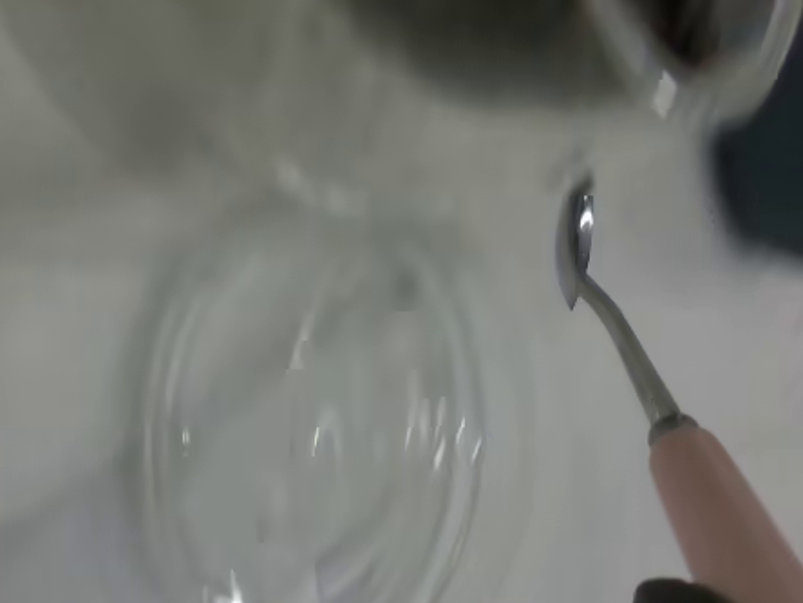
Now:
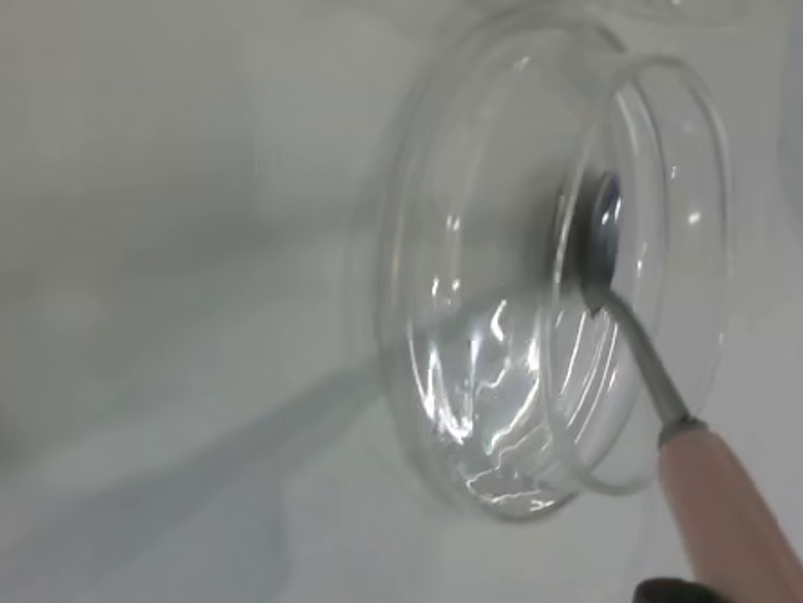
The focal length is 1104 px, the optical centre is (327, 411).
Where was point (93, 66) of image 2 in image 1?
out of view
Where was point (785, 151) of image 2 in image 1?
[631, 226]
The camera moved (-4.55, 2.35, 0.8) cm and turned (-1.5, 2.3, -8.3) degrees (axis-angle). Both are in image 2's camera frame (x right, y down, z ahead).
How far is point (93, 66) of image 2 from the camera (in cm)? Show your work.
In image 1: out of view, so can't triangulate
Estimated depth ≈ 12.9 cm
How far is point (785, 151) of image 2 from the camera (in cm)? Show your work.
In image 1: (631, 226)
Lens distortion: small
Corrected for the turn = (631, 226) rotated by (1.5, -2.3, 8.3) degrees = (610, 241)
Disparity in x = 610 - 785 = -175 px
Pixels from centre = 610 - 327 = 283 px
Depth = (focal length × move right - pixels from centre × move ahead) / disparity = (1104 × (-4.55) - 283 × 0.8) / (-175) = (-5023.2 - 226.4) / (-175) = -5249.6 / (-175) = 30.0 cm
